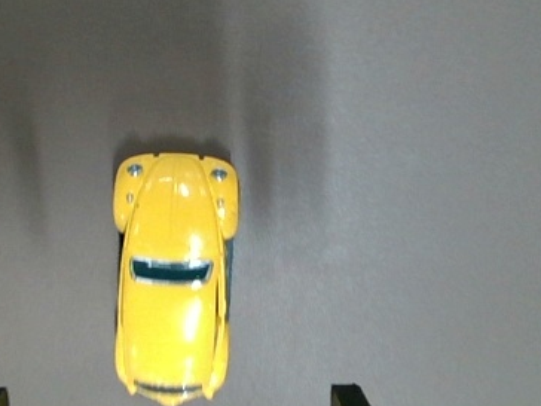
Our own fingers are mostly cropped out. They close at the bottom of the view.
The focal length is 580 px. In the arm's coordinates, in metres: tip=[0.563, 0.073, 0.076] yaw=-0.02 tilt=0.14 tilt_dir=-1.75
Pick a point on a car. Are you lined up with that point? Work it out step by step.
Car: at (173, 289)
Spot straight below the gripper: (180, 332)
Offset right in the image ≈ -0.001 m
Offset up in the image ≈ 0.016 m
Image right, in the arm's axes = (cos(yaw), sin(yaw)) = (cos(-0.02), sin(-0.02)) = (1.000, -0.020)
Image up, in the arm's axes = (-sin(yaw), cos(yaw)) = (0.020, 1.000)
Move = offset right × image right + offset up × image up = -0.001 × (1.000, -0.020) + 0.016 × (0.020, 1.000) = (-0.001, 0.016) m
New position = tip + move = (0.563, 0.073) + (-0.001, 0.016) = (0.562, 0.089) m
Length of the move = √((-0.001)² + 0.016²) = 0.016 m
Lined up (within 0.02 m)? 0.016 < 0.02, so yes
